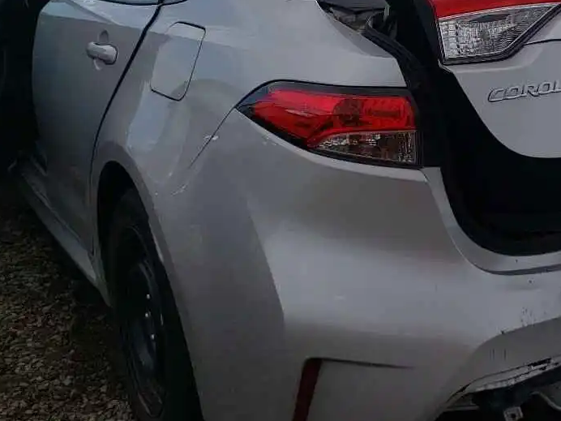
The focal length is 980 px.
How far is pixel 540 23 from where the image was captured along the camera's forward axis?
1814mm

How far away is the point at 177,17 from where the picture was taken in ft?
8.19

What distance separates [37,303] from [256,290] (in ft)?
6.21

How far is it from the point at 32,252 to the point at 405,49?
2.59 metres

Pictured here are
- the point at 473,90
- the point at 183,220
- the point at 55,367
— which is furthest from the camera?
the point at 55,367

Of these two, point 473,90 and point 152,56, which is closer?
point 473,90

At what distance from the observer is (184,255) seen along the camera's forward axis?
224cm

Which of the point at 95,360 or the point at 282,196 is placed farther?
the point at 95,360

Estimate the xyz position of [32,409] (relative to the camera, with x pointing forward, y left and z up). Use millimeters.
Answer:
(3060, 708, -569)

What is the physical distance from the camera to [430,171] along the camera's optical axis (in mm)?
1928

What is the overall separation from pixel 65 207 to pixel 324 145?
1671 millimetres

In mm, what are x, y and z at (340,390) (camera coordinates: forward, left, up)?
(2001, -123, -356)

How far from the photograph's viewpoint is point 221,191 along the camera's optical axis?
83.5 inches

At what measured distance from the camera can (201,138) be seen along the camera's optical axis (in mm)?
2205

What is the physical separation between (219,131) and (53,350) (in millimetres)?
1525

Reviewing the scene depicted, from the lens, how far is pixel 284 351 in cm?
201

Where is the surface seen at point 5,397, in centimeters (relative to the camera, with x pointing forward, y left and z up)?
(313, 81, -54)

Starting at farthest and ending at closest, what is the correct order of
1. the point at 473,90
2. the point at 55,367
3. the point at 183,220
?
the point at 55,367
the point at 183,220
the point at 473,90

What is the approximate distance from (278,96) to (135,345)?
3.43 feet

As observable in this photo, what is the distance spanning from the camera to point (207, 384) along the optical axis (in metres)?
2.29

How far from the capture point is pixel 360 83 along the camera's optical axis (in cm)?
193

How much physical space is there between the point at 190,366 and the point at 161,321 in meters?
0.14

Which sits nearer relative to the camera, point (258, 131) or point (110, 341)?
point (258, 131)
